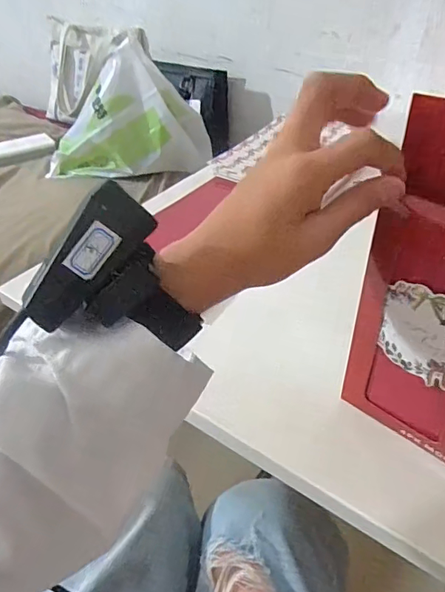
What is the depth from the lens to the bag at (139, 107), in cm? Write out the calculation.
Edges: (52, 156), (212, 156)
Physical size parallel to the image plane ≈ 30.4 cm
Apparent size = 212 - 52 = 160 px
Focal length ≈ 460 px
Depth = focal length * physical size / apparent size = 460 * 30.4 / 160 = 87.4 cm
